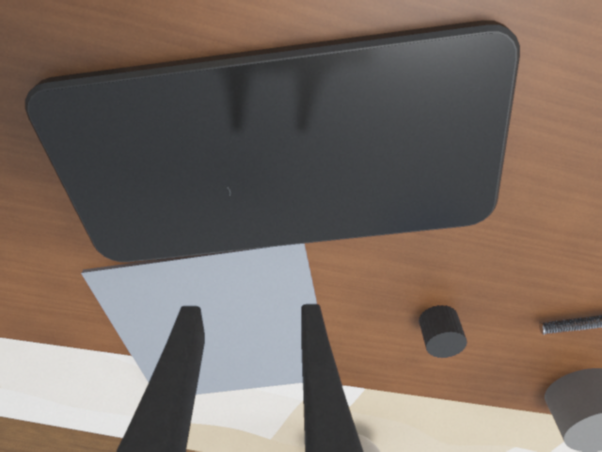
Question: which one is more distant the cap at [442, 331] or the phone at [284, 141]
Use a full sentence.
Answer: For the cap at [442, 331] versus the phone at [284, 141], the deeper object is the cap.

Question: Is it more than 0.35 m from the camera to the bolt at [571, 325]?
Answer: No.

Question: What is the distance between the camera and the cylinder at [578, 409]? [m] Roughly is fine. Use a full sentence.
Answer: The camera is separated from the cylinder at [578, 409] by 0.25 m.

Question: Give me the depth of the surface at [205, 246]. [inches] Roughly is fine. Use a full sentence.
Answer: The surface at [205, 246] sits 8 in from the camera.

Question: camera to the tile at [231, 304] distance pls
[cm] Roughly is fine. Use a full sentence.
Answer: In camera coordinates, the tile at [231, 304] has a depth of 23 cm.

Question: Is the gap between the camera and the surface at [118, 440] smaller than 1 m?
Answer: No.

